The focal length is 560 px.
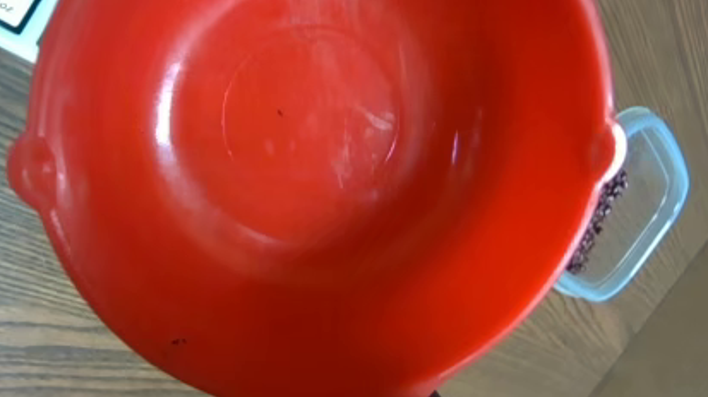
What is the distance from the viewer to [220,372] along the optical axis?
0.073 m

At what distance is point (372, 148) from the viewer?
9.0 cm

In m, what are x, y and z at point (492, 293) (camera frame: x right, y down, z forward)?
(0.020, 0.014, 0.082)

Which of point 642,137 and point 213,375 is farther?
point 642,137

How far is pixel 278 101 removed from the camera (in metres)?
0.086

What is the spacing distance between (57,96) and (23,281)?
19.7 centimetres

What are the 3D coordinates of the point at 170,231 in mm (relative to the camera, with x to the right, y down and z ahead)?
(-27, 5, 82)

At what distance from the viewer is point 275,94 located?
0.280ft

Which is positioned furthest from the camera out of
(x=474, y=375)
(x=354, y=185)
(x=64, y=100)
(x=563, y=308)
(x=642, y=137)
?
(x=563, y=308)

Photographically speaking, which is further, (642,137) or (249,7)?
(642,137)

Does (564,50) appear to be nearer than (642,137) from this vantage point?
Yes

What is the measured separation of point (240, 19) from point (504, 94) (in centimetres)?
4.2

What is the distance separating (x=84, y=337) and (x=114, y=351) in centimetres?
1.9

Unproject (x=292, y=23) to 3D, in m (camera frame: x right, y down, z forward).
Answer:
(-0.009, -0.026, 0.084)

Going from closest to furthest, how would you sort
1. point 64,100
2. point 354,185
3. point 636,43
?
point 64,100 < point 354,185 < point 636,43

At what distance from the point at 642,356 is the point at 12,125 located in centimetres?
82.1

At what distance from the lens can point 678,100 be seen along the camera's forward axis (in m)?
0.511

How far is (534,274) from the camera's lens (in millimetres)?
80

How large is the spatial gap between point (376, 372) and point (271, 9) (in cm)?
5.5

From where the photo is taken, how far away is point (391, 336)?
0.269ft

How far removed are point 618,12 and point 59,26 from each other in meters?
0.405

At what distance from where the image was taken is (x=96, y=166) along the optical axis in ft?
0.242

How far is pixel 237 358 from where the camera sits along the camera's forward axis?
7.5cm
